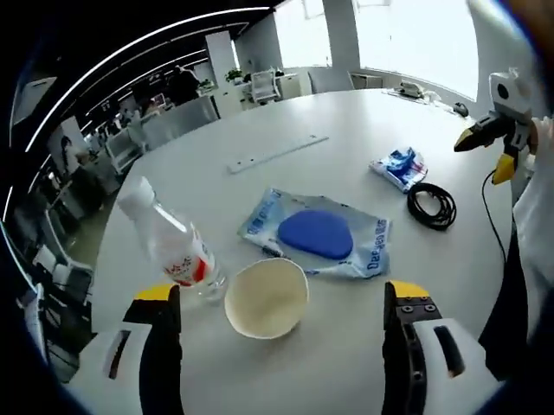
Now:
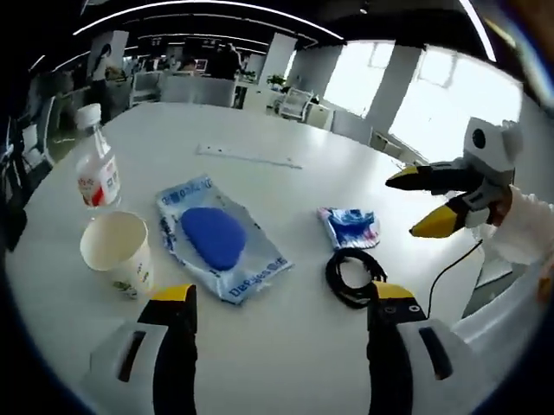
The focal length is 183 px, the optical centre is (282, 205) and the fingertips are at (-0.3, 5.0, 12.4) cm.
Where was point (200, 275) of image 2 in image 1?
[336, 271]
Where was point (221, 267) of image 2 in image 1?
[344, 255]
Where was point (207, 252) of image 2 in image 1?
[324, 250]
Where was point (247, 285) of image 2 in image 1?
[377, 255]
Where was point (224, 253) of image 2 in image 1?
[339, 242]
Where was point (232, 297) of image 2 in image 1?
[374, 270]
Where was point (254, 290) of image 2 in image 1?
[385, 254]
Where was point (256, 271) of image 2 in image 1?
[371, 240]
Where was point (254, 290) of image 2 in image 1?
[386, 254]
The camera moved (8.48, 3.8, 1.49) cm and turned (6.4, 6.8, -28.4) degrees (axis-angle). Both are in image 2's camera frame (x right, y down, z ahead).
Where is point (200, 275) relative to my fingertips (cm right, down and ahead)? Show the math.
Match in image 1: (336, 271)
Lens distortion: too large to triangulate
Estimated depth ≈ 18.6 cm
Right of the camera ≈ -9.5 cm
Down from the camera ≈ 8.1 cm
From the fingertips = (right, down, depth) − fingertips = (-9.5, 8.1, 18.6) − (-0.3, 5.0, 12.4) = (-9.2, 3.1, 6.2) cm
Between the fingers? no
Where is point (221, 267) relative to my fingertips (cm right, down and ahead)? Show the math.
Match in image 1: (344, 255)
Lens distortion: too large to triangulate
Estimated depth ≈ 20.5 cm
Right of the camera ≈ -7.4 cm
Down from the camera ≈ 7.5 cm
From the fingertips = (right, down, depth) − fingertips = (-7.4, 7.5, 20.5) − (-0.3, 5.0, 12.4) = (-7.1, 2.5, 8.1) cm
Between the fingers? no
